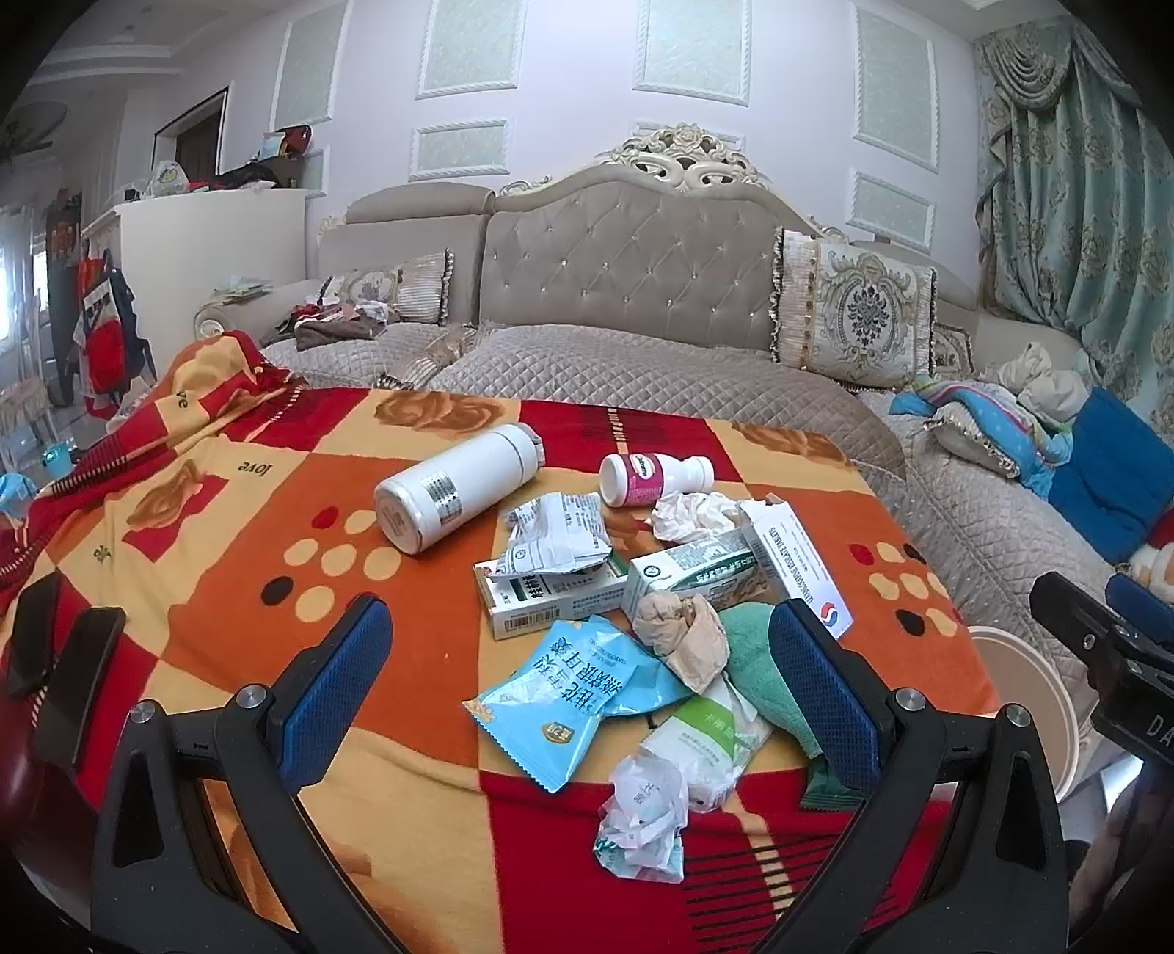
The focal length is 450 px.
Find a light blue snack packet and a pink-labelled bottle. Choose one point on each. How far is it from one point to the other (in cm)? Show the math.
Light blue snack packet: pixel (544, 713), depth: about 21.6 cm
Pink-labelled bottle: pixel (629, 478), depth: about 40.2 cm
Offset in the image plane: about 14.0 cm
Depth offset = 40.2 - 21.6 = 18.6 cm
Distance = sqrt(offset in the image plane^2 + depth offset^2) = sqrt(14.0^2 + 18.6^2) = 23.3 cm
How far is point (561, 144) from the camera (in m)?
1.486
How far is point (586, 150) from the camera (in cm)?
148.6
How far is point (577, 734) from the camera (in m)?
0.206
